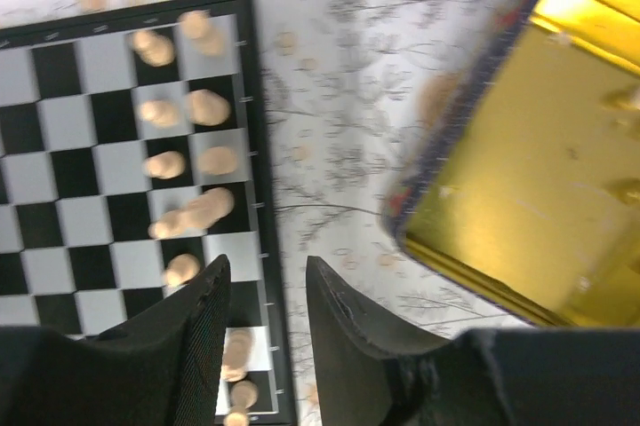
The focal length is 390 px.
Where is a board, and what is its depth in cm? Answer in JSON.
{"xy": [54, 203], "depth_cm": 25.0}
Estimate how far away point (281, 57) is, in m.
0.235
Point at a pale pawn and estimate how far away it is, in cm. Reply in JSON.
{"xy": [150, 44], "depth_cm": 20.5}
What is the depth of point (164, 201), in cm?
24.1
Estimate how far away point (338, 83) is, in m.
0.234
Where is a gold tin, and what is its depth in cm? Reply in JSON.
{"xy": [525, 222], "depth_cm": 23.3}
